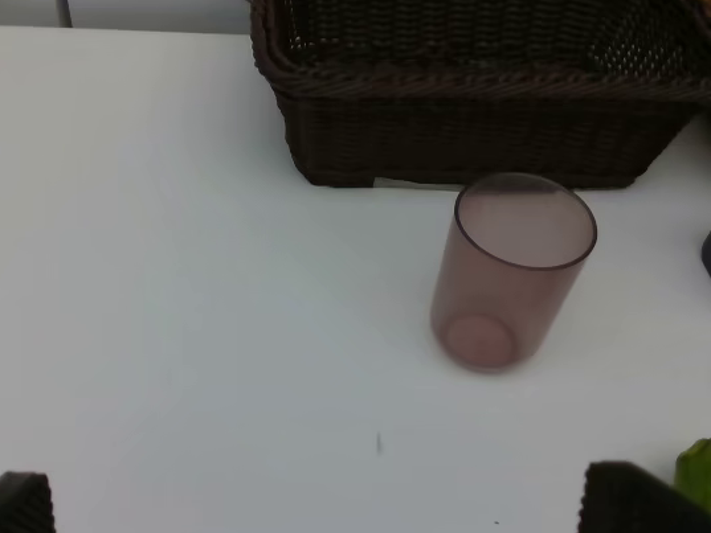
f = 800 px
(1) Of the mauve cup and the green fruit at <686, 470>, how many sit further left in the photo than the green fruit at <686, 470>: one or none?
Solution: One
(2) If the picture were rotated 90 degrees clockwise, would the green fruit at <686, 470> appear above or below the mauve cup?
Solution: Below
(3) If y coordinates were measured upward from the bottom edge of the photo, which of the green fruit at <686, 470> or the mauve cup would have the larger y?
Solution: The mauve cup
